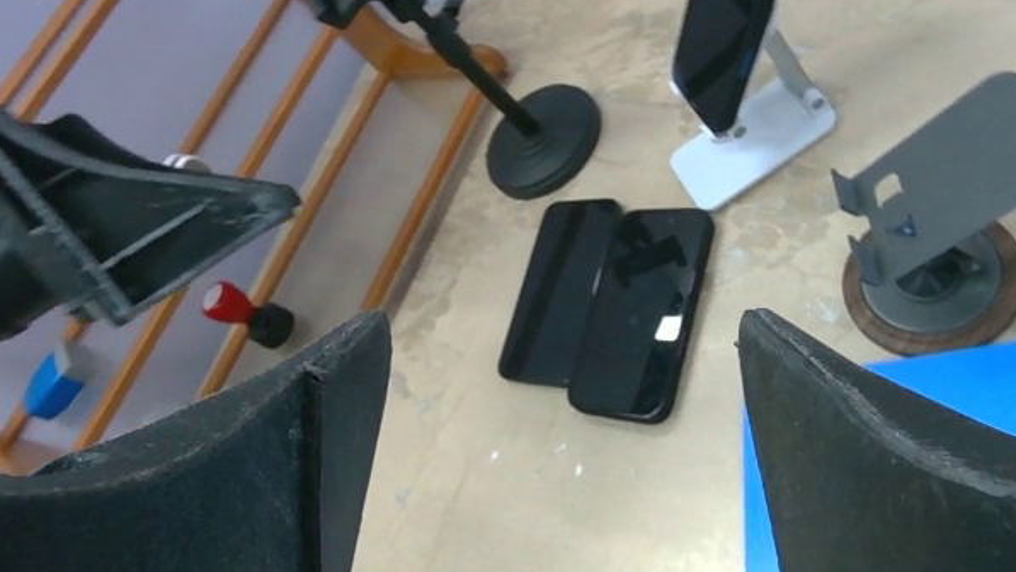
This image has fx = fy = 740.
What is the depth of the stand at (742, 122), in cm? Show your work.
Physical span ≈ 11.3 cm
Edge pixels: (674, 172), (808, 75)
Span in the image = √((808 - 674)² + (172 - 75)²) = 165 px
Distance = focal length × physical span / span in the image = 740 × 11.3 / 165 = 50.7 cm
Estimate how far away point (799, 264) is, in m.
0.461
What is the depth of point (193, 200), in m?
0.314
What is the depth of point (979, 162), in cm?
32.4
